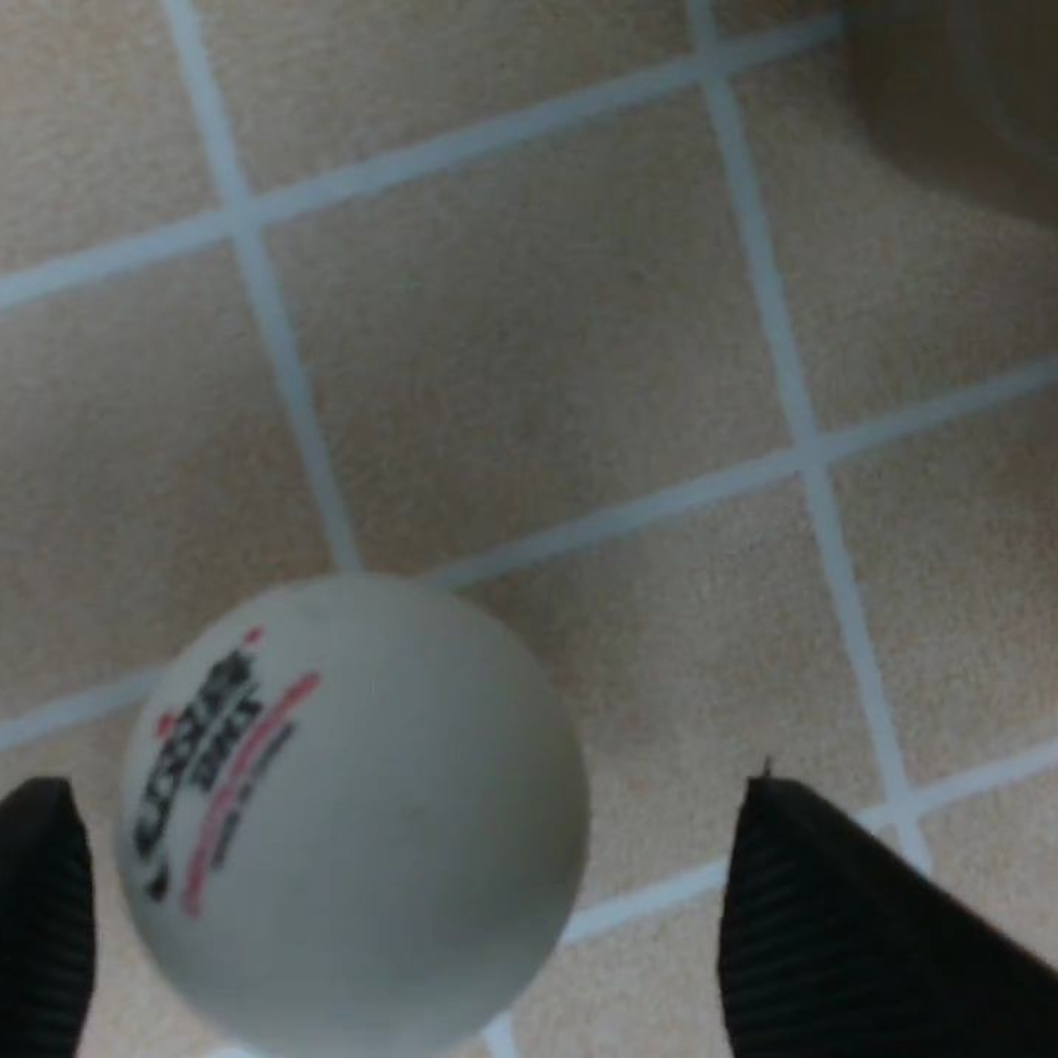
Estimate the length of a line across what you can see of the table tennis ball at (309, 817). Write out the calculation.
Actual size ~ 3.7 cm
Opposite edges: (121, 817), (587, 817)
Apparent size = 587 - 121 = 466 px
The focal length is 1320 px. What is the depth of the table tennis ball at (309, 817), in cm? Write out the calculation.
Distance = focal length * actual size / apparent size = 1320 * 3.7 / 466 = 10.5 cm
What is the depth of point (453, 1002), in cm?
10.2
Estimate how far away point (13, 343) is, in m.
0.126
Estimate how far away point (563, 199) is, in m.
0.130
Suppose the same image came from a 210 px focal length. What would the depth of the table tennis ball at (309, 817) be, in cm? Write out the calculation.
Distance = focal length * actual size / apparent size = 210 * 3.7 / 466 = 1.7 cm
